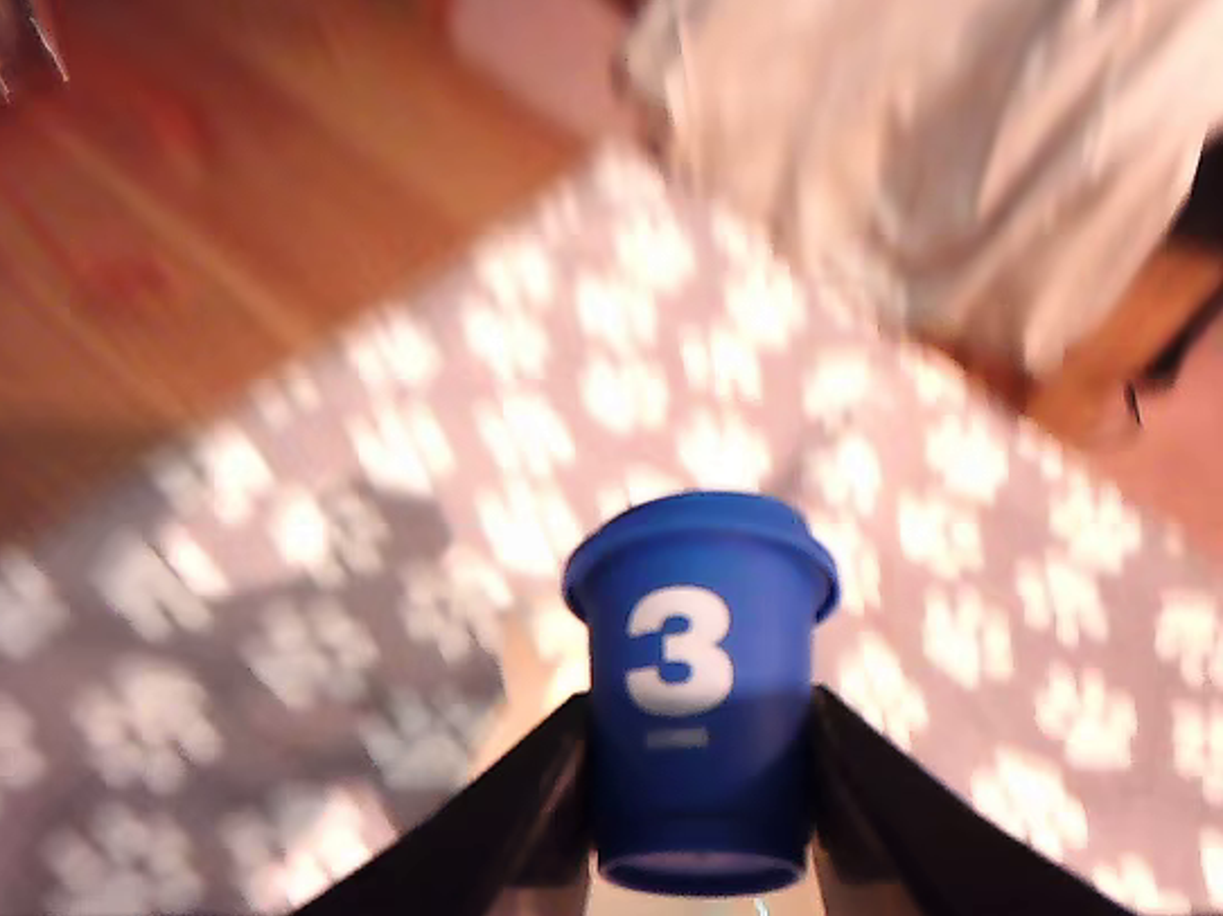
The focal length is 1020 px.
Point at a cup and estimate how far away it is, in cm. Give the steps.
Location: (700, 589)
Edge pixels: (700, 492), (700, 894)
Span in the image = 894 - 492 = 402 px
Physical span: about 4.6 cm
Distance from the camera = focal length * physical span / span in the image = 1020 * 4.6 / 402 = 11.7 cm
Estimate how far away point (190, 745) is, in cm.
27.0
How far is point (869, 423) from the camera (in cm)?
38.3
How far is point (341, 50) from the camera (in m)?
0.47
